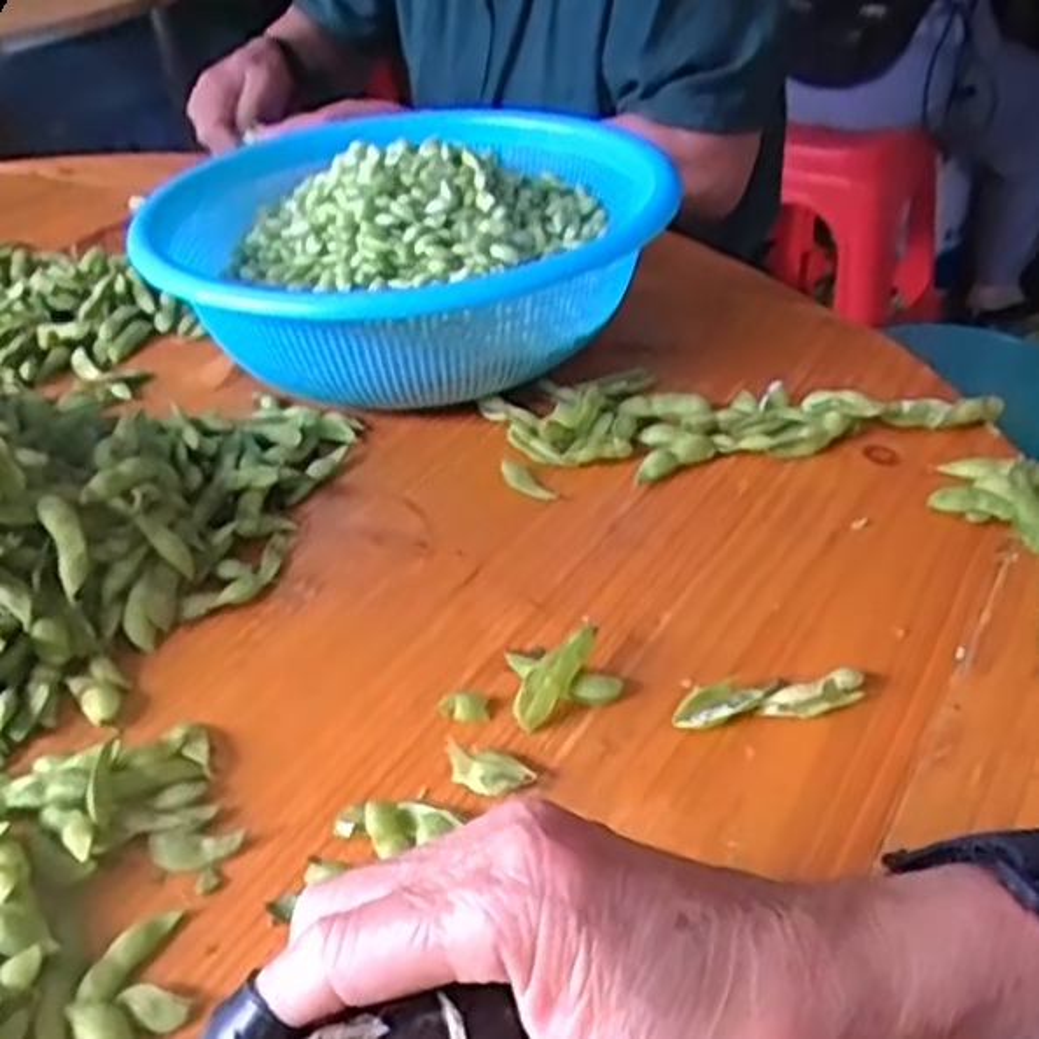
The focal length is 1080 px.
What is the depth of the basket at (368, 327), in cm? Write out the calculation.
Endpoints: (128, 226), (667, 226)
True size: about 30.1 cm
Size in pixels = 667 - 128 = 539 px
Depth = focal length * true size / size in pixels = 1080 * 30.1 / 539 = 60.3 cm
